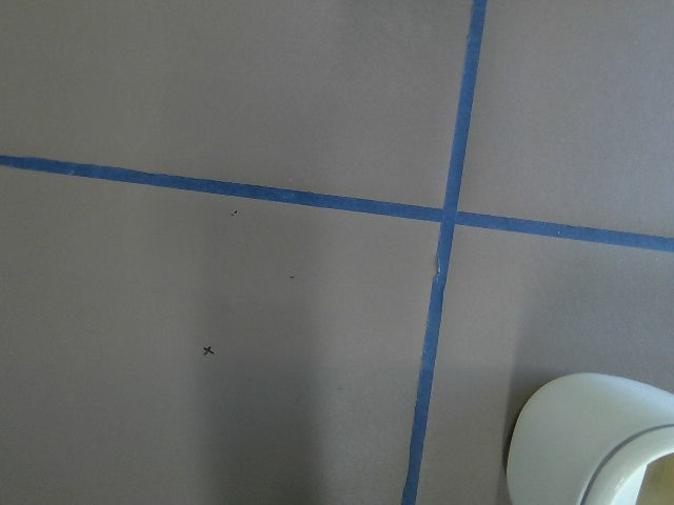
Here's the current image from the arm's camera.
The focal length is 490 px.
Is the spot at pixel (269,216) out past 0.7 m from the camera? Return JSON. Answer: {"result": false}
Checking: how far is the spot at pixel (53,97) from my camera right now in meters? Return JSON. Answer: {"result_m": 0.368}
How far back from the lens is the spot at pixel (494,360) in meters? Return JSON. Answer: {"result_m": 0.364}
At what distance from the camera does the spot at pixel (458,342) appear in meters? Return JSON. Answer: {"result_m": 0.364}
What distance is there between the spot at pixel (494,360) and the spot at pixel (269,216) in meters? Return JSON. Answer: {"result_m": 0.200}
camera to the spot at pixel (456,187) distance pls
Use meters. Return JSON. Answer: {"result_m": 0.360}
